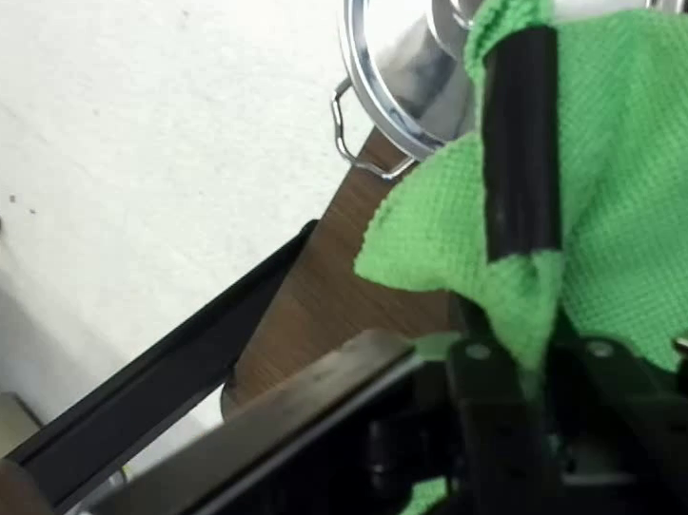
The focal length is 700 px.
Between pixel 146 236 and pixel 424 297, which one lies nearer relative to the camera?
pixel 424 297

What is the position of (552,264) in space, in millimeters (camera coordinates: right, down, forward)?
(39, 1, 129)

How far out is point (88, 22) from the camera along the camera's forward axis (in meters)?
1.445

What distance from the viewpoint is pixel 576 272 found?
14.8 centimetres

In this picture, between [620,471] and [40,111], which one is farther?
[40,111]

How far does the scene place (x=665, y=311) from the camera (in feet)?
0.489

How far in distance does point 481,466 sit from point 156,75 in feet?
4.560

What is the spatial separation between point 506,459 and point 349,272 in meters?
0.186

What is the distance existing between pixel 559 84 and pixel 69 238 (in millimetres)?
1610

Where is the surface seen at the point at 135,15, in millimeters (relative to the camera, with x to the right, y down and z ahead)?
(-401, -469, 1373)

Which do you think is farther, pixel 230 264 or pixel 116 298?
pixel 116 298

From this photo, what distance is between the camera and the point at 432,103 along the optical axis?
205 millimetres

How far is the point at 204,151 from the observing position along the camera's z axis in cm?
133.9

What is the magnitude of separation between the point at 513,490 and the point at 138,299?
1.502m

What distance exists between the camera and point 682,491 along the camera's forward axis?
0.083 metres

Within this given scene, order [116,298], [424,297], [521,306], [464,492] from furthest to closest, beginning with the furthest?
[116,298] > [424,297] > [521,306] > [464,492]

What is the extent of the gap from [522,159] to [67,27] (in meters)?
1.553

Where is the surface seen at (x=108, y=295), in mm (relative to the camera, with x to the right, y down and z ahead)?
(-513, 82, 1565)

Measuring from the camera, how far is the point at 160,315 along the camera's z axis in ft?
4.875

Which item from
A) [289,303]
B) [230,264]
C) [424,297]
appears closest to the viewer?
[424,297]

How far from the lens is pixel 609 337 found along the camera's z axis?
5.20 inches

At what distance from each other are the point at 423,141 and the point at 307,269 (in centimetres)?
9.2

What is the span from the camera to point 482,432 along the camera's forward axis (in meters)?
0.095
